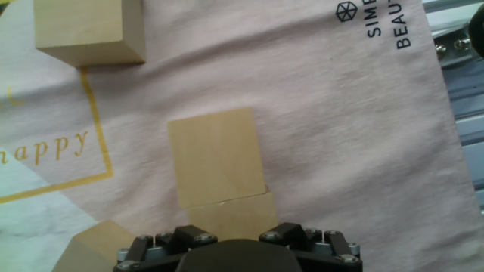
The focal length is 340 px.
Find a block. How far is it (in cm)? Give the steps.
Position in the image: (89, 30)
Edges: (35, 33), (144, 33)
Size in the image = 144 - 35 = 109 px
Real size ≈ 7.8 cm
Distance = focal length * real size / size in the image = 340 * 7.8 / 109 = 24.3 cm
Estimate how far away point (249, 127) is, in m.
0.232
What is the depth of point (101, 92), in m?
0.288
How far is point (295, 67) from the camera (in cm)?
29.2
